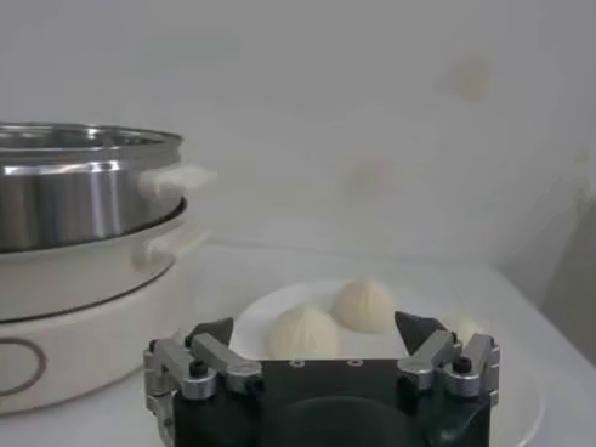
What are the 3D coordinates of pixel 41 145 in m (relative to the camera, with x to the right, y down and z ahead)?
(-0.318, -0.097, 0.497)

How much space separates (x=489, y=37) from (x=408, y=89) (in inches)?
5.60

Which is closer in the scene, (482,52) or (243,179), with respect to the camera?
(482,52)

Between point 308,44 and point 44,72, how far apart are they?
1.553ft

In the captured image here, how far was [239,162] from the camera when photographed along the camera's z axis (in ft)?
2.403

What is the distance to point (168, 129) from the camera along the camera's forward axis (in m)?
0.724

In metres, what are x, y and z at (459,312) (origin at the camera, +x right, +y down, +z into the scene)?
(0.224, 0.124, 0.556)

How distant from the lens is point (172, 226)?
390 millimetres

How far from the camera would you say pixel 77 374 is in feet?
1.130

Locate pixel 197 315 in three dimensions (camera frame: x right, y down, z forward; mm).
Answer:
(-129, 117, 511)

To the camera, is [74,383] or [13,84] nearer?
[74,383]

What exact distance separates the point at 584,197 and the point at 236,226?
617mm

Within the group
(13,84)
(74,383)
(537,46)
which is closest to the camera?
(74,383)

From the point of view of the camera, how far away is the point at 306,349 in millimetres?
416

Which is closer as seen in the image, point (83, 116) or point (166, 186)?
point (166, 186)

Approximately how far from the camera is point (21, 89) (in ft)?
2.380

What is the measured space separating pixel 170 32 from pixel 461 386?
716 mm

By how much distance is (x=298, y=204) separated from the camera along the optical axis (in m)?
0.744

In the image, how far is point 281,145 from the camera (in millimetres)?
716

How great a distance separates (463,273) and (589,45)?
403 millimetres

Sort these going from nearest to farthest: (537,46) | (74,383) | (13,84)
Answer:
(74,383) → (537,46) → (13,84)

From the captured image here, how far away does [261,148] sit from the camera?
721 millimetres

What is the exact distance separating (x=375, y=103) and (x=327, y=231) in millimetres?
241
